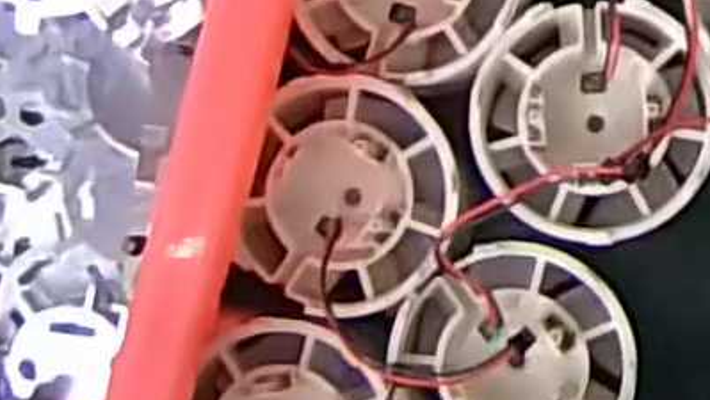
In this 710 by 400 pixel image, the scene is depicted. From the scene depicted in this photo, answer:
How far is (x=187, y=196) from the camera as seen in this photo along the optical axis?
22.6 cm

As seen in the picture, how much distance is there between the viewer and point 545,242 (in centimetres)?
25.3

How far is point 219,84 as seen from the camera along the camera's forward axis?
22.5 cm

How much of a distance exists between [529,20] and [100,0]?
101 millimetres

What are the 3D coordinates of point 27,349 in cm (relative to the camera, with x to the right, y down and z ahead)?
(-7.7, 3.5, 29.5)

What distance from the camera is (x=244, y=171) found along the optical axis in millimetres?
231

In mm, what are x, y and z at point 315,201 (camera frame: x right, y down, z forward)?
(-9, 0, 276)

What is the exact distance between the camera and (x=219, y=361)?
268mm

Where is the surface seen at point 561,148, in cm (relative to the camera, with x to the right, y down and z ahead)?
(4.6, -1.1, 26.3)

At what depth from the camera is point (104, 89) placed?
0.286 metres

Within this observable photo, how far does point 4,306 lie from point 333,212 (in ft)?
0.274

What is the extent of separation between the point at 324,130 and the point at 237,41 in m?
0.045

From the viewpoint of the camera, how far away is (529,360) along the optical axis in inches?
10.46

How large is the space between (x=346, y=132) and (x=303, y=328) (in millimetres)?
44

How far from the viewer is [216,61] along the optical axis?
22.5 centimetres

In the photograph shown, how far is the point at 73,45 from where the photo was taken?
293 millimetres
